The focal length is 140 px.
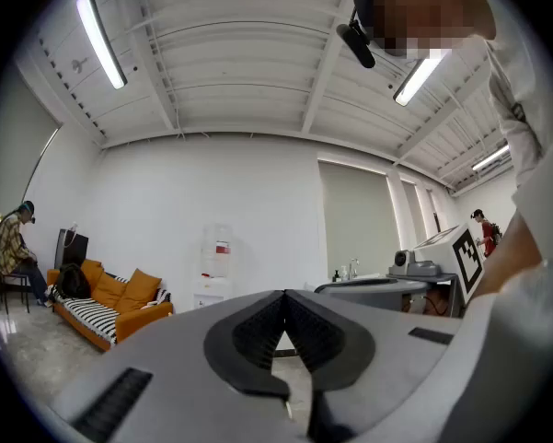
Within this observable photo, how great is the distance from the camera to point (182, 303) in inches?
46.82

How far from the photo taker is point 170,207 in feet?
4.847

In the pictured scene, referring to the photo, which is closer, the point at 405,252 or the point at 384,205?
the point at 405,252

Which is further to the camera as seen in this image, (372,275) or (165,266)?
(372,275)

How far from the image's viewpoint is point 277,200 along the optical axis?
1.631 meters

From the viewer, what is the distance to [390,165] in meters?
2.140

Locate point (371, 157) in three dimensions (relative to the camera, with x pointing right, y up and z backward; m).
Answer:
(1.729, 1.172, -2.108)

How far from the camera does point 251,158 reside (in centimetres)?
178.4

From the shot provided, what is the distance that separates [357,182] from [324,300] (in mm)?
2438

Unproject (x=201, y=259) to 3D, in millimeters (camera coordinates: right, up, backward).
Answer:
(-659, -329, -1121)

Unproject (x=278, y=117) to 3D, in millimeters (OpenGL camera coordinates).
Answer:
(13, 1529, -1765)

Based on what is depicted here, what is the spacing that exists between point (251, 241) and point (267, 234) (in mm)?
184

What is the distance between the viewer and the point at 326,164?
6.794 ft

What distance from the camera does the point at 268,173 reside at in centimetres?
173.6

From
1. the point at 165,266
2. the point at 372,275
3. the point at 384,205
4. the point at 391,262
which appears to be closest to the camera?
the point at 165,266

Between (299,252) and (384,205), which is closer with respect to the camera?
(299,252)

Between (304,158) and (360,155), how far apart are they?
113.1 centimetres

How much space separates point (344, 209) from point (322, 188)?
435 millimetres

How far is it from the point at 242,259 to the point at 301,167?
1.404 metres

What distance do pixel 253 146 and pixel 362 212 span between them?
1874 mm

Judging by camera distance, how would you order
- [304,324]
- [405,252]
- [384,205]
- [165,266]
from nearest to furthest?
1. [304,324]
2. [405,252]
3. [165,266]
4. [384,205]

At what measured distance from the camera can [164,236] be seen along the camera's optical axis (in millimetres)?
1370

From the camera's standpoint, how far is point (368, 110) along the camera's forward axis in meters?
1.447
